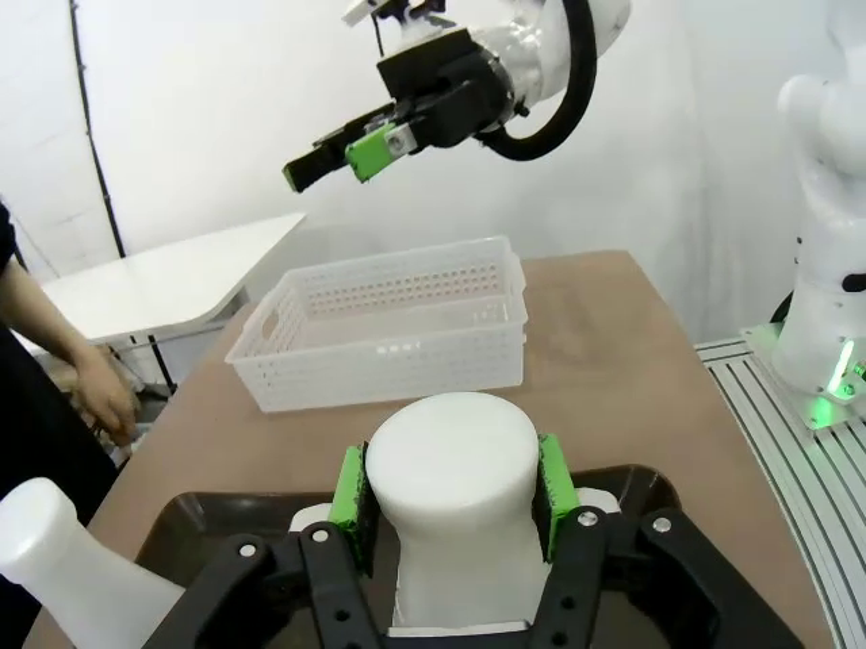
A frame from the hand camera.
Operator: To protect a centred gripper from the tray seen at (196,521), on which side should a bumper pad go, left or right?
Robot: Left
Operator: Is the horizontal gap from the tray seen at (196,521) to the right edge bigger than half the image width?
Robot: Yes
